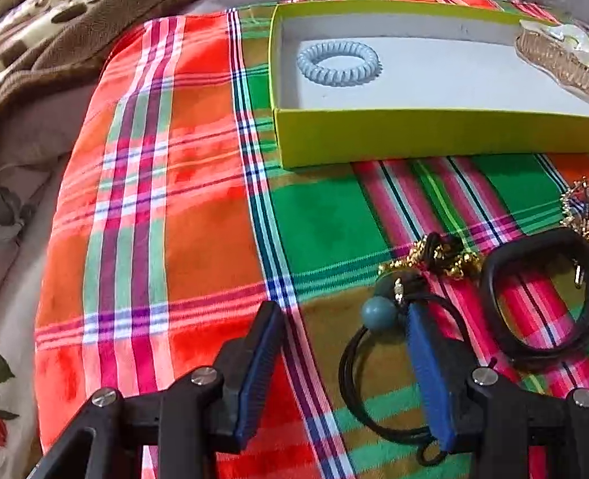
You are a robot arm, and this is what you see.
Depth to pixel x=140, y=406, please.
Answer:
approx. 0.076 m
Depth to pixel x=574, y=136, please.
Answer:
approx. 0.146 m
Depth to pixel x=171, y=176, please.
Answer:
approx. 0.171 m
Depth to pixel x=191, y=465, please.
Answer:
approx. 0.055 m
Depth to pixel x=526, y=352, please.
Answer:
approx. 0.100 m
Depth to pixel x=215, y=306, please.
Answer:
approx. 0.131 m
